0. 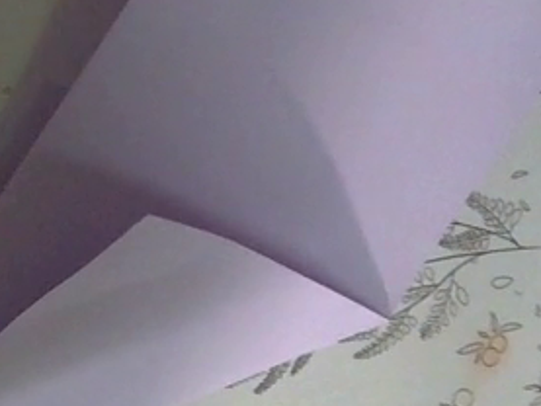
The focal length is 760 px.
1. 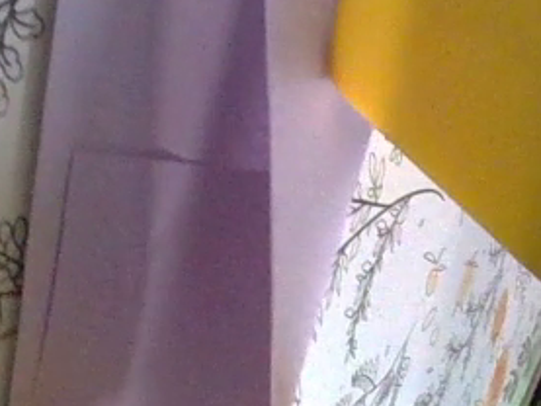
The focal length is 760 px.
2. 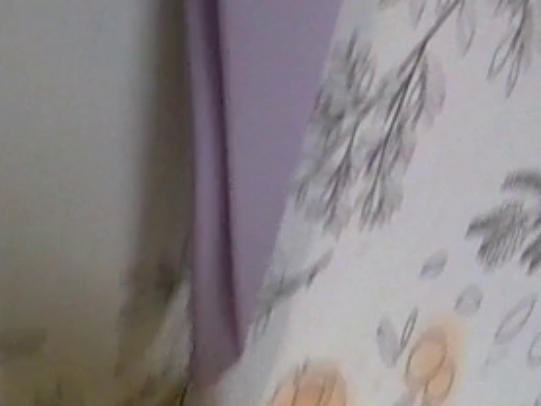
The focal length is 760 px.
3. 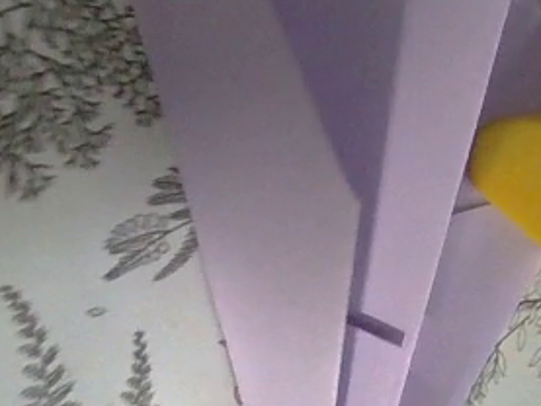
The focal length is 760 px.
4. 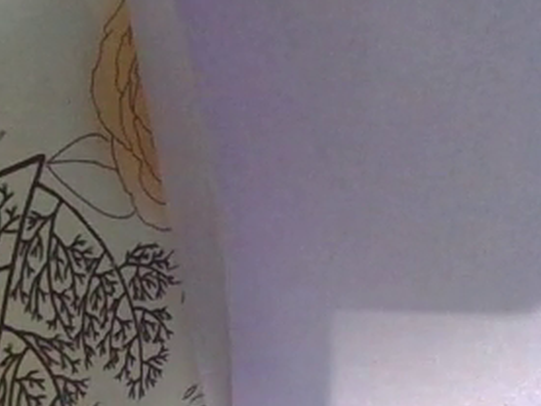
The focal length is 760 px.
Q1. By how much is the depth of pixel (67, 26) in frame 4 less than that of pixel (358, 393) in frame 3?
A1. 0.049 meters.

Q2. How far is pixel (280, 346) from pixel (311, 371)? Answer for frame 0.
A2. About 0.012 meters.

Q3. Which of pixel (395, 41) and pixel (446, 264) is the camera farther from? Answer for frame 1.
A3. Pixel (446, 264).

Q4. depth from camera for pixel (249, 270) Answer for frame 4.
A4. About 0.101 meters.

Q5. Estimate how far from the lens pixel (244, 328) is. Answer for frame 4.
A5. About 0.103 meters.

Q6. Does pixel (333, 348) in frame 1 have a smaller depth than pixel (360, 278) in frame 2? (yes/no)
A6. No.

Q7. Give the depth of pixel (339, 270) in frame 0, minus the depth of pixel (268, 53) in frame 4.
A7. 0.074 meters.

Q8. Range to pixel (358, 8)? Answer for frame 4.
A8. About 0.096 meters.

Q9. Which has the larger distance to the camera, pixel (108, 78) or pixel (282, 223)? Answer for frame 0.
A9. Pixel (282, 223).

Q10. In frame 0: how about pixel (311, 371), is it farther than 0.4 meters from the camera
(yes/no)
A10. No.

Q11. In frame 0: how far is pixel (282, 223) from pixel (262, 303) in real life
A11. About 0.017 meters.

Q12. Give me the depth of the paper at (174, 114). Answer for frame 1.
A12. About 0.095 meters.

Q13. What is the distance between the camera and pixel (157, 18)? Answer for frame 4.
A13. About 0.100 meters.

